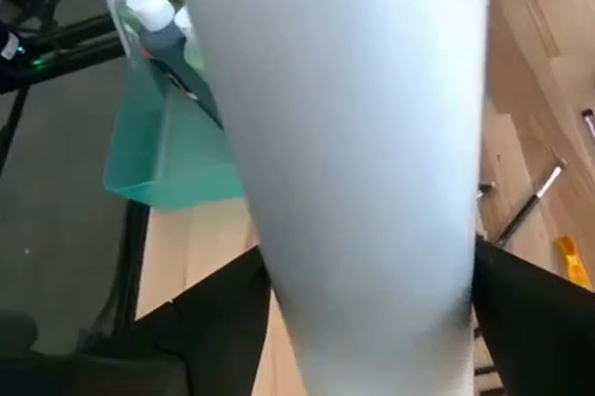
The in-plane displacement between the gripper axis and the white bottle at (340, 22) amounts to 0.4 in left and 2.2 in up.
